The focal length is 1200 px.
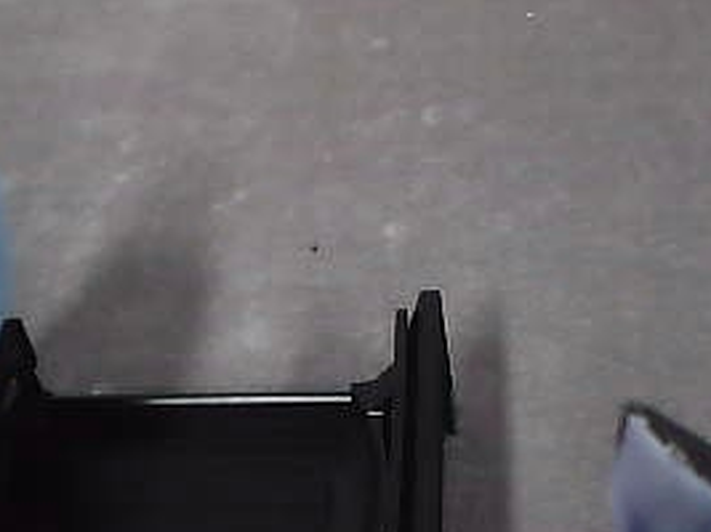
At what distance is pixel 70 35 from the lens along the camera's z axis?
28.58 inches

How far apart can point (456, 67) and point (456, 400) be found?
223 millimetres

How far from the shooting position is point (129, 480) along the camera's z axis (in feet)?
1.641

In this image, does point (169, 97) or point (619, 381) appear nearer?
point (619, 381)

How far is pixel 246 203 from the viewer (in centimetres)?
61.1

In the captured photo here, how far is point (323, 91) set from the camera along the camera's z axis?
0.662m

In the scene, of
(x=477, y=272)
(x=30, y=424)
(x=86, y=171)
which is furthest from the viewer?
(x=86, y=171)

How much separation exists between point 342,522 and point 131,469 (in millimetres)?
97

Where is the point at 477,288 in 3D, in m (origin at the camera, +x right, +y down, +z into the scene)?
(0.056, 0.010, 0.555)

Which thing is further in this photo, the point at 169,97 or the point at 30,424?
the point at 169,97

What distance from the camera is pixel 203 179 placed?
2.058 ft

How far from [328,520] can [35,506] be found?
12.3 centimetres

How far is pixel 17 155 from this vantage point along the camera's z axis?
2.153 ft

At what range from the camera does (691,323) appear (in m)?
0.527

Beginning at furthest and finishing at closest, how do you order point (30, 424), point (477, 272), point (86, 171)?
point (86, 171)
point (477, 272)
point (30, 424)

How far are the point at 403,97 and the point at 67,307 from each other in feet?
0.699

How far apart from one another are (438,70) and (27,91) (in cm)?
24.1

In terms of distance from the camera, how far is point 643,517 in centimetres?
12.4

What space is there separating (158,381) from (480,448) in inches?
5.82

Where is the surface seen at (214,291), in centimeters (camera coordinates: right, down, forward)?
(-6.8, 1.2, 57.3)

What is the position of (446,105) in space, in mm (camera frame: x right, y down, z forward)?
(49, -87, 642)

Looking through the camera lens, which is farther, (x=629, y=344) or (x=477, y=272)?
(x=477, y=272)

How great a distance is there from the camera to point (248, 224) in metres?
0.601
